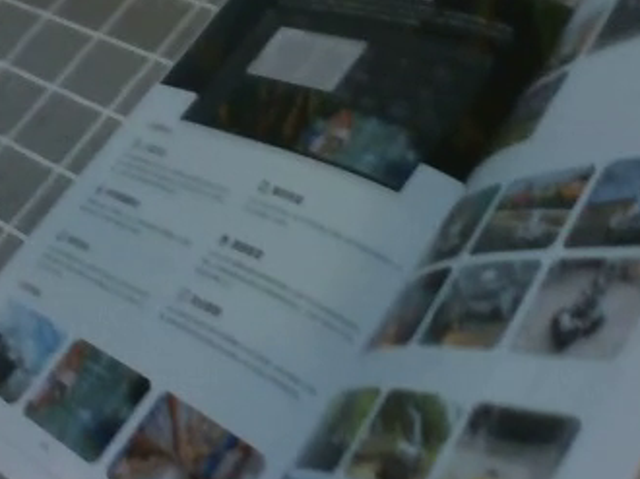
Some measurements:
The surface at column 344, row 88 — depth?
Around 20.8 in.
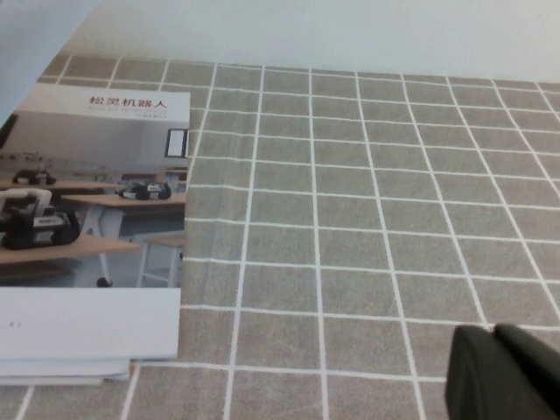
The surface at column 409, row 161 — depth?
Around 17.5 in.
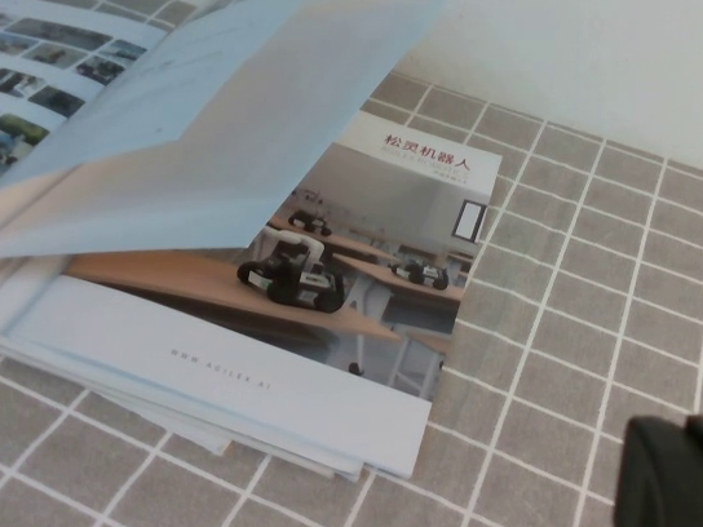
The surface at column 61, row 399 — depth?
Around 15.3 in.
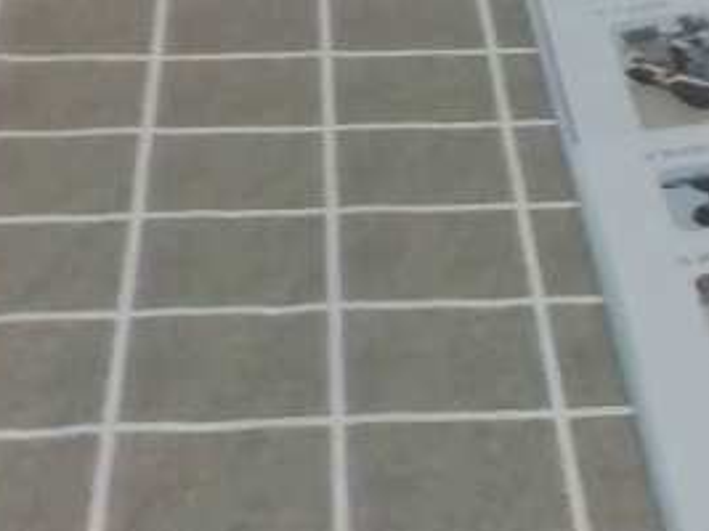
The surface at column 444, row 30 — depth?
Around 19.0 in.
